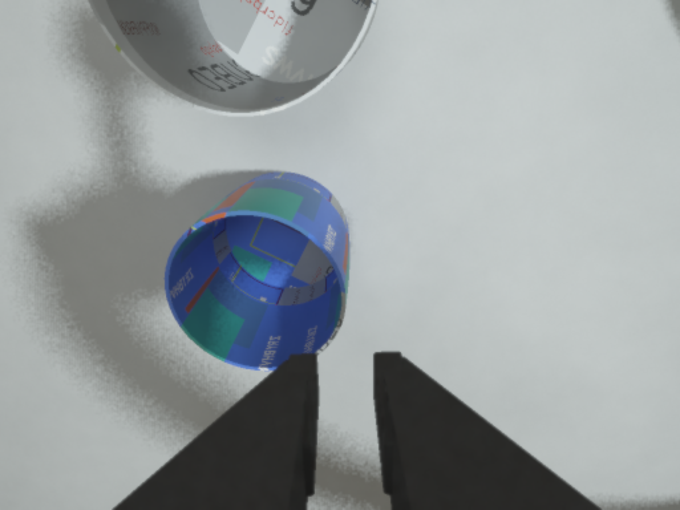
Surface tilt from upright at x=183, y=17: 3°
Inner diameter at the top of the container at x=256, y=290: 0.069 m
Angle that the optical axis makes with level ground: 65°
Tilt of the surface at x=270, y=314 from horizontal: 87°
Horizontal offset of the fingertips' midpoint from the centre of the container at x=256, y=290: 0.042 m
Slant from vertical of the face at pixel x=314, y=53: 90°
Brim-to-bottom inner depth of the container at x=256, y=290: 0.065 m
